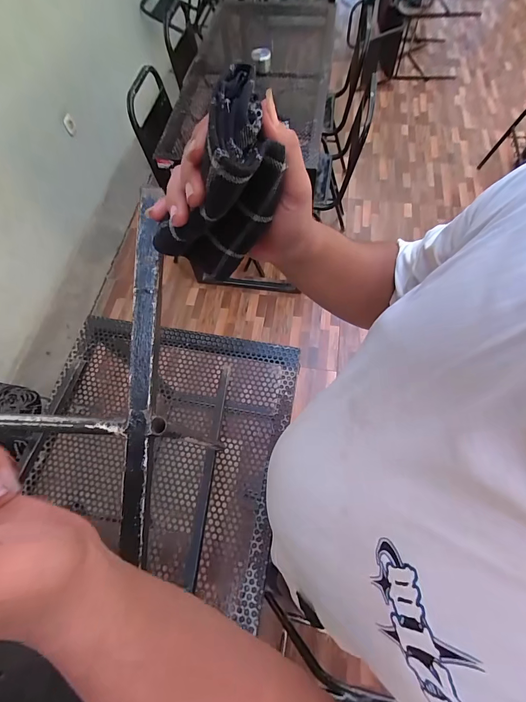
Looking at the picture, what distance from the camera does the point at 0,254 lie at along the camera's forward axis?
61.05 inches

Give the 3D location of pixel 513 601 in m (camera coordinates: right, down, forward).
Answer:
(0.110, 0.110, 0.141)

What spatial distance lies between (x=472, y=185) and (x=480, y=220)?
231.1cm

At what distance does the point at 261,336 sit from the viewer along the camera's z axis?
1681 mm

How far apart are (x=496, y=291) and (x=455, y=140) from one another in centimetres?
268.1

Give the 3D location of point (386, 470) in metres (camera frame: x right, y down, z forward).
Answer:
(0.090, 0.087, 0.234)

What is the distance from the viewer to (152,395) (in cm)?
28.2

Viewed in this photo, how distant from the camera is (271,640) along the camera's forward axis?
38.49 inches

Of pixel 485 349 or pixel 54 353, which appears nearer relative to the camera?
pixel 485 349

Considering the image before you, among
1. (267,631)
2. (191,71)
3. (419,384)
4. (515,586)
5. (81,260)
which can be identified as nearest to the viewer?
(515,586)

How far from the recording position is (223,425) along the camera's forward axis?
747 mm

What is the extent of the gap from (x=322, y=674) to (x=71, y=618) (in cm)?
95.0

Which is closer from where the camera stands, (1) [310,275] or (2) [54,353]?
(1) [310,275]

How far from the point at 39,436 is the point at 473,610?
78.9 cm

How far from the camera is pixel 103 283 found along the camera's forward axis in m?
1.819

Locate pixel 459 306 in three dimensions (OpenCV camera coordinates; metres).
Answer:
(0.139, -0.031, 0.227)

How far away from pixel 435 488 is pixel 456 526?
2.4 cm

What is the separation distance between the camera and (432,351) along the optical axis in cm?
23.3

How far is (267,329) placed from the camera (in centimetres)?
166.5

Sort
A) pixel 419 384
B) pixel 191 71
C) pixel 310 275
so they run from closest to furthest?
1. pixel 419 384
2. pixel 310 275
3. pixel 191 71

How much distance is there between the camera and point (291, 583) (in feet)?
1.762

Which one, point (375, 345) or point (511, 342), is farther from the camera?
point (375, 345)

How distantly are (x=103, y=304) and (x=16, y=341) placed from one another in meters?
0.433
